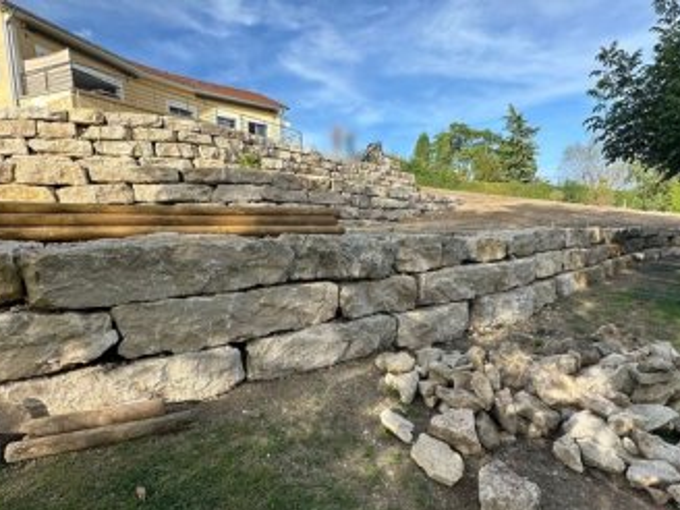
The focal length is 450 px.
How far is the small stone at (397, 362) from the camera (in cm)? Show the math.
Opposite edges: (375, 364), (415, 361)
Actual span ≈ 27.9 cm
Span in the image = √((415 - 375)² + (364 - 361)²) = 40 px
Depth = focal length × actual span / span in the image = 450 × 27.9 / 40 = 313.9 cm
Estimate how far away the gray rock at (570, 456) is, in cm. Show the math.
Opposite edges: (555, 439), (584, 470)
Actual span ≈ 23.6 cm
Span in the image = √((584 - 555)² + (470 - 439)²) = 42 px
Depth = focal length × actual span / span in the image = 450 × 23.6 / 42 = 252.9 cm
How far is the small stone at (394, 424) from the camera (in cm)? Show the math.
Opposite edges: (379, 412), (414, 437)
Actual span ≈ 23.9 cm
Span in the image = √((414 - 379)² + (437 - 412)²) = 43 px
Depth = focal length × actual span / span in the image = 450 × 23.9 / 43 = 250.1 cm
